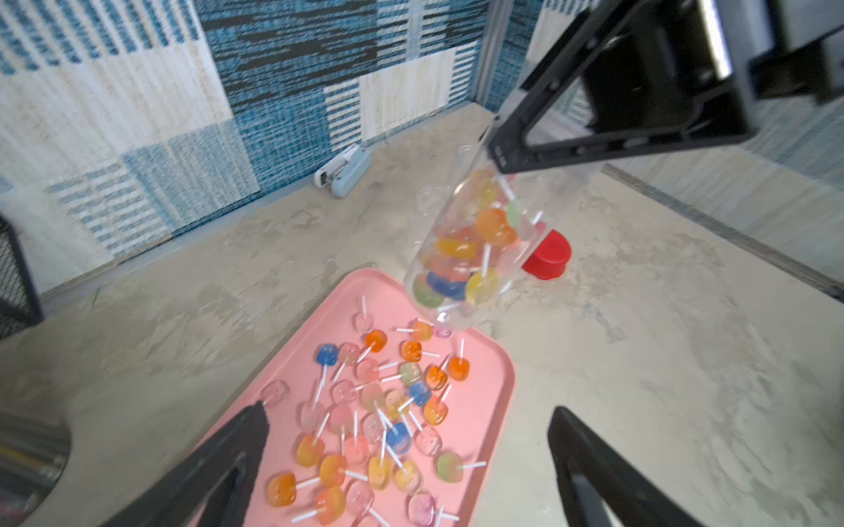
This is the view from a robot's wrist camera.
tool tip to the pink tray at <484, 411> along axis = 13.2 centimeters.
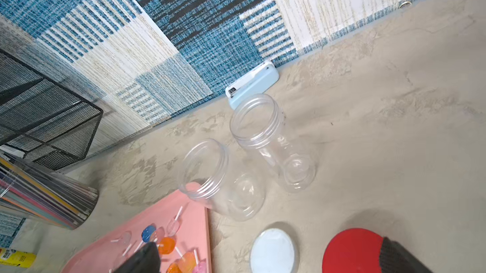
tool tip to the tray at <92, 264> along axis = 18.0 centimeters.
